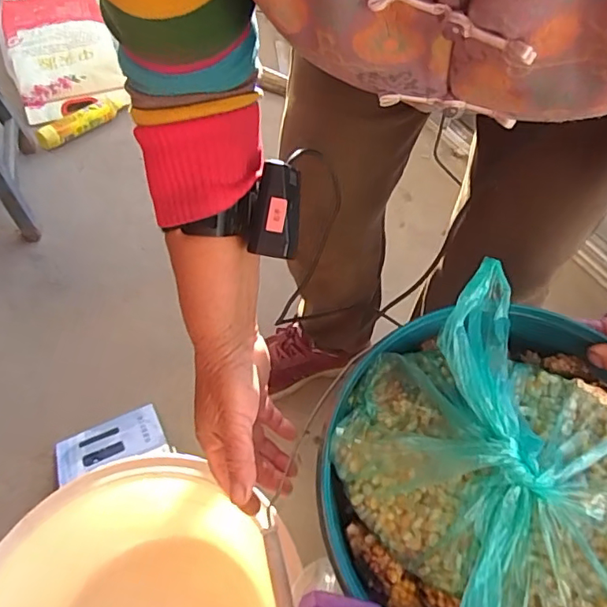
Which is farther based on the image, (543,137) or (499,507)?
(543,137)

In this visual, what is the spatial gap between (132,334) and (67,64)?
866mm

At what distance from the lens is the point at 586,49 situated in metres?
0.228

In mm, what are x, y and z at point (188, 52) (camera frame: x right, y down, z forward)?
(-73, -160, 312)

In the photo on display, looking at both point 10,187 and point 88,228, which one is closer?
point 10,187

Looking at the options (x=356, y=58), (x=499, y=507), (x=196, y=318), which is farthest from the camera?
(x=196, y=318)

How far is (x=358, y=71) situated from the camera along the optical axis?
0.296 meters

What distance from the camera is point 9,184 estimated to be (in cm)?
99.6

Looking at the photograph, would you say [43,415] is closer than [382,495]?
No

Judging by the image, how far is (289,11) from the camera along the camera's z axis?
0.265m

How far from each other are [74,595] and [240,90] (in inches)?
24.57

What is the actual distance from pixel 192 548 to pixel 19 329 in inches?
21.47

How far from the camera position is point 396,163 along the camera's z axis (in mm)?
567

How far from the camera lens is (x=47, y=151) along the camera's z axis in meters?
1.243

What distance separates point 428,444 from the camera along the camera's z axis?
367mm

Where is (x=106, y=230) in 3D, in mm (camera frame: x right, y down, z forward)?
(-446, -169, 1161)

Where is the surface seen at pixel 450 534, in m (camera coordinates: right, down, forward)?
(0.097, 0.150, 0.367)

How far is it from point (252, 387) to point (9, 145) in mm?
1015

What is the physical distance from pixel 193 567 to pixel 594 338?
0.563 metres

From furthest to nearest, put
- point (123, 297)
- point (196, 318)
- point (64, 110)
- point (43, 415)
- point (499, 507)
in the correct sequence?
point (64, 110) → point (123, 297) → point (43, 415) → point (196, 318) → point (499, 507)

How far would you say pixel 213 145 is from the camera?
1.172 feet

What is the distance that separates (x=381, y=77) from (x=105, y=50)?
1.381m

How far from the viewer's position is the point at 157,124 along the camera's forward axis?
13.96 inches
